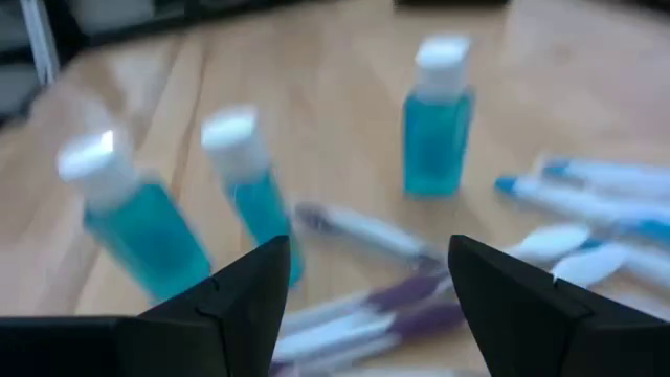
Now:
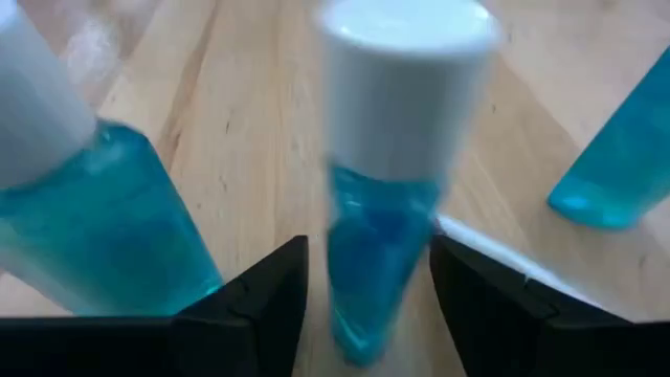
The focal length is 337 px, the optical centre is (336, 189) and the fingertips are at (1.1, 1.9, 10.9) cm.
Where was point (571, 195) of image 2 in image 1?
[414, 180]
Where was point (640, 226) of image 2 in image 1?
[458, 191]
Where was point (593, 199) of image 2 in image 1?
[424, 180]
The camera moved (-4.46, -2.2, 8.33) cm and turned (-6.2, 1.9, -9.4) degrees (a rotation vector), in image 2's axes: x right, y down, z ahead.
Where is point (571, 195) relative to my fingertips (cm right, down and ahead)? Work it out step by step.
In image 1: (414, 180)
Lens distortion: small
Without the rotation = (414, 180) rotated by (6.2, -1.9, 9.4) degrees = (406, 156)
Disparity in x = 406 - 571 = -165 px
Pixels from centre = 406 - 336 = 70 px
Depth = (focal length * move right - pixels from centre * move ahead) / disparity = (337 * (-4.46) - 70 * 8.33) / (-165) = (-1503.02 - 583.1) / (-165) = -2086.12 / (-165) = 12.6 cm
Right of the camera = (x - centre x) * depth / focal length = (571 - 336) * 12.6 / 337 = 8.8 cm
Down from the camera = (y - centre y) * depth / focal length = (195 - 189) * 12.6 / 337 = 0.2 cm
Offset = (right, down, depth) - fingertips = (8.8, 0.2, 12.6) - (1.1, 1.9, 10.9) = (7.7, -1.7, 1.7) cm
Between the fingers? no
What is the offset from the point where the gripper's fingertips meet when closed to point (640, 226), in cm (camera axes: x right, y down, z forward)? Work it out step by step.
In image 1: (458, 191)
Lens distortion: small
Without the rotation = (458, 191) rotated by (6.2, -1.9, 9.4) degrees = (447, 174)
Disparity in x = 447 - 640 = -193 px
Pixels from centre = 447 - 336 = 111 px
Depth = (focal length * move right - pixels from centre * move ahead) / disparity = (337 * (-4.46) - 111 * 8.33) / (-193) = (-1503.02 - 924.63) / (-193) = -2427.65 / (-193) = 12.6 cm
Right of the camera = (x - centre x) * depth / focal length = (640 - 336) * 12.6 / 337 = 11.4 cm
Down from the camera = (y - centre y) * depth / focal length = (226 - 189) * 12.6 / 337 = 1.4 cm
Offset = (right, down, depth) - fingertips = (11.4, 1.4, 12.6) - (1.1, 1.9, 10.9) = (10.3, -0.5, 1.7) cm
Between the fingers? no
